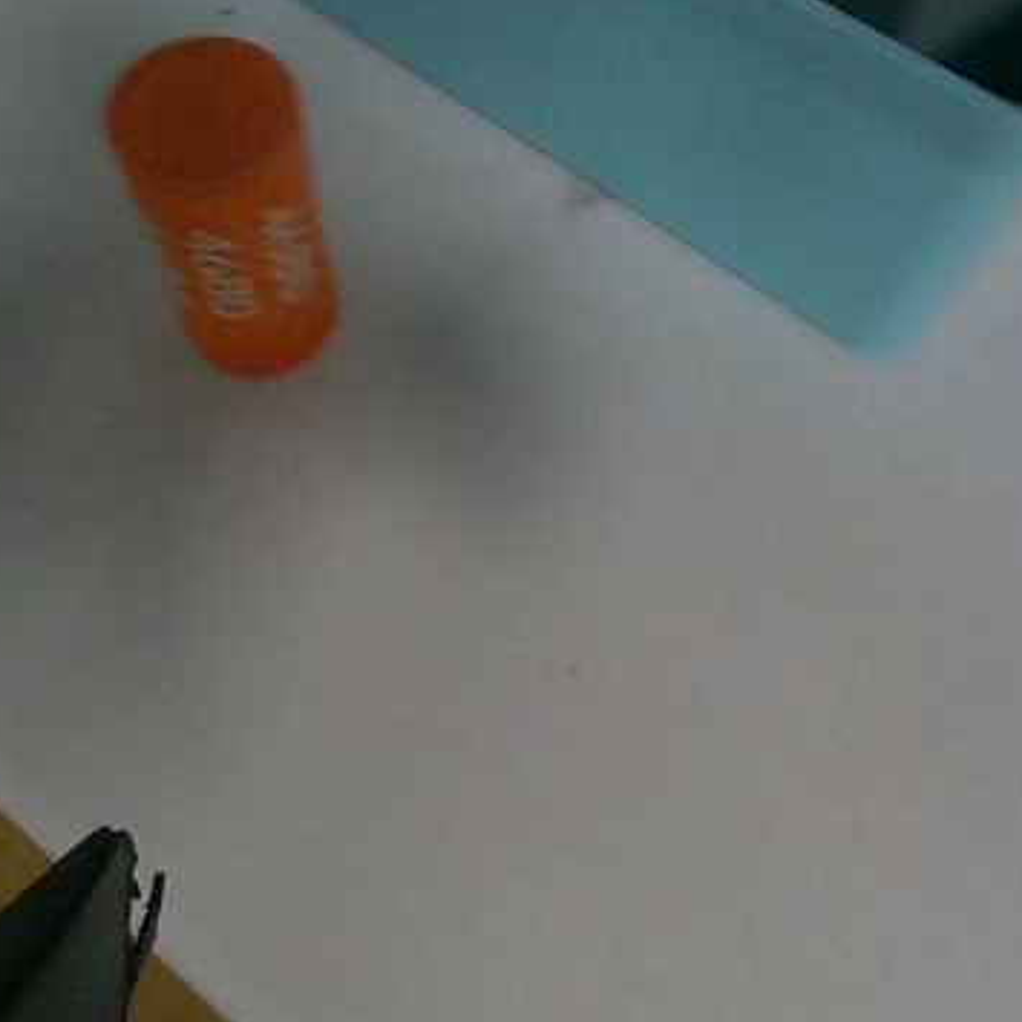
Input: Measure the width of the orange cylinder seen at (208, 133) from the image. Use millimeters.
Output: 39mm
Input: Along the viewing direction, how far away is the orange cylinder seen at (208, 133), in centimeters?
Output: 26.5cm
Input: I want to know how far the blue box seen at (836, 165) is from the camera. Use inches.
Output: 10.9in
